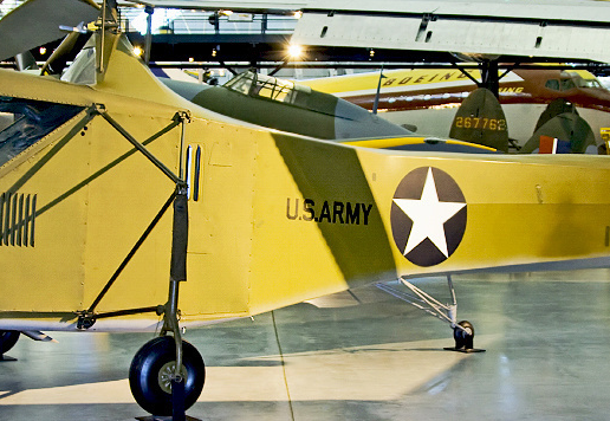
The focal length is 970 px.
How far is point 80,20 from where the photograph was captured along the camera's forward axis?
20.8 ft

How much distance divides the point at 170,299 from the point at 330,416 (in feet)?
4.08

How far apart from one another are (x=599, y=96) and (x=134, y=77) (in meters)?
21.0

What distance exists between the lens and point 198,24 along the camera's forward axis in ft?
107

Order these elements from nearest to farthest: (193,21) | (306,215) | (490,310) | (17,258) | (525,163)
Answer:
(17,258), (306,215), (525,163), (490,310), (193,21)

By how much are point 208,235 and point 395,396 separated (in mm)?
1701

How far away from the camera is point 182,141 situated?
6.20m

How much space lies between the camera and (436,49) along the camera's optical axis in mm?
15255

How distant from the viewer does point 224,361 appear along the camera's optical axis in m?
7.90

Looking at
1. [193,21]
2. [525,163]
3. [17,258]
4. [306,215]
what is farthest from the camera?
[193,21]

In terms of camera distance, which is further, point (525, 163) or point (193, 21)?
point (193, 21)

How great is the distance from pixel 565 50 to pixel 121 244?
10.4 m

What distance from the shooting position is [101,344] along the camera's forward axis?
8.56 m

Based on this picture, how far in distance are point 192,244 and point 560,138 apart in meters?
13.4

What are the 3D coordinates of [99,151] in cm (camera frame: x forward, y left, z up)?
(612, 130, 37)

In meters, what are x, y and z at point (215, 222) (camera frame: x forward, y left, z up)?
(6.51, 0.60, -0.08)

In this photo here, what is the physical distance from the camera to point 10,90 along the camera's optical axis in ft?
19.1

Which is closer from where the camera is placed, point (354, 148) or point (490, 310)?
point (354, 148)

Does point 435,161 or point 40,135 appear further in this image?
point 435,161

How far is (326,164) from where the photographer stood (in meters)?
7.12

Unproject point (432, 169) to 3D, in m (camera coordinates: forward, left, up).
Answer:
(7.67, -1.01, 0.32)

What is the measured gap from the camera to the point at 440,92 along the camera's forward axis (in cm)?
2258

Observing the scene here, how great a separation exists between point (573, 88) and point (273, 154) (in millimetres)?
19463
